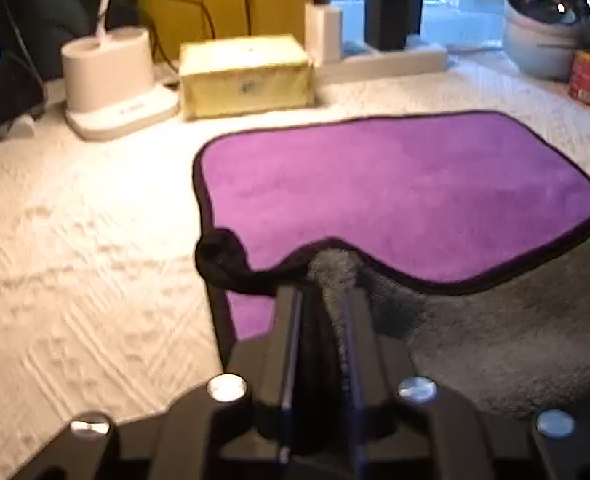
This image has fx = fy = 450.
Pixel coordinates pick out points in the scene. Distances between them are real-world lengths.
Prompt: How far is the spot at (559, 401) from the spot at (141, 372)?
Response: 7 inches

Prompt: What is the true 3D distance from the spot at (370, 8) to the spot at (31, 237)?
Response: 16 inches

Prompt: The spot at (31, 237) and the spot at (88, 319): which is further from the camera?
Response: The spot at (31, 237)

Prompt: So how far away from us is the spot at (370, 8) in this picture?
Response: 18 inches

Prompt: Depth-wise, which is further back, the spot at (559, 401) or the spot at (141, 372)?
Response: The spot at (141, 372)

